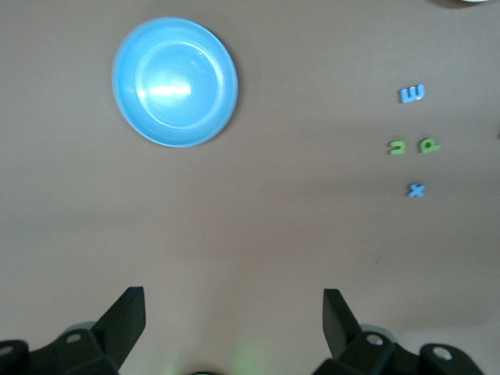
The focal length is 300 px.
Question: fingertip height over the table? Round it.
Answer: 0.40 metres

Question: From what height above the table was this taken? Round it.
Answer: 0.54 metres

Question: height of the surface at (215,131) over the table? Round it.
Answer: 0.02 metres

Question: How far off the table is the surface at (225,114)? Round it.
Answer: 0.02 metres

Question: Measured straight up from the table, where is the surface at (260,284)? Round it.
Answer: 0.00 metres

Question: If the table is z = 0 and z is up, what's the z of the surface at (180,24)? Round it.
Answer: 0.02 metres

